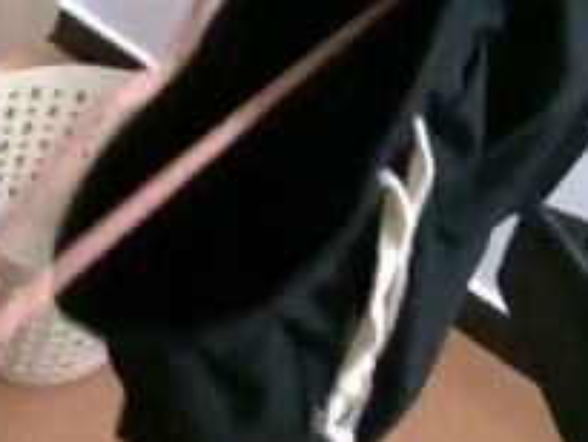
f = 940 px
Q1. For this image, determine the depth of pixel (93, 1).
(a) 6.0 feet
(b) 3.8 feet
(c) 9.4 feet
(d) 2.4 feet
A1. a

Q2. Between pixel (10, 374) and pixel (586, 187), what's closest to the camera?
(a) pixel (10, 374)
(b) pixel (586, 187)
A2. a

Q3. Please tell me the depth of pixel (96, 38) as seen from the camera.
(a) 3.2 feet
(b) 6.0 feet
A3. b

